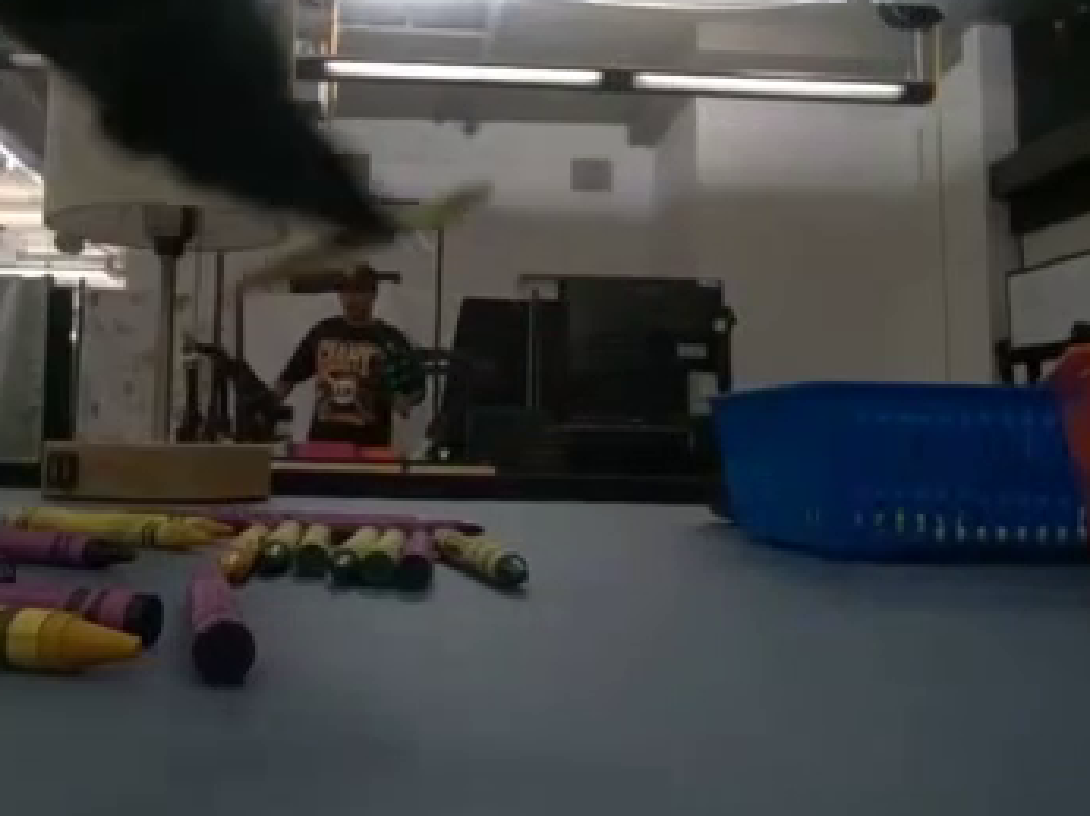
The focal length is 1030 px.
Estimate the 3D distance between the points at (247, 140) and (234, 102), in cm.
1.2
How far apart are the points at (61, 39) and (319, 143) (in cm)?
9.8
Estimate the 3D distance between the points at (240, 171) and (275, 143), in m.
0.01
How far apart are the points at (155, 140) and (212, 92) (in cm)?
2.3
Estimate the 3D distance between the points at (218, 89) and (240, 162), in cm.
2.3
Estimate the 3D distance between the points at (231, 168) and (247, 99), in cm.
2.3
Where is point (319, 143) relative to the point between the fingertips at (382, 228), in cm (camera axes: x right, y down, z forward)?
-1.9, -2.5, -1.5
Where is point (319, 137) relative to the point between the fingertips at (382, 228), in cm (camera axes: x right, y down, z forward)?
-1.9, -2.7, -1.5
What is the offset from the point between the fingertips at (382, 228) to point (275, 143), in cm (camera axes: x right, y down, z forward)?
-3.3, -2.5, -1.6
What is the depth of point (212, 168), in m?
0.31
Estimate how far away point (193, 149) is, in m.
0.31
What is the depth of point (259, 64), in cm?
31.3
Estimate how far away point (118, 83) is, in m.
0.34
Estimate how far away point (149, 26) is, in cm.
27.1
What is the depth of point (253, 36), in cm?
30.0
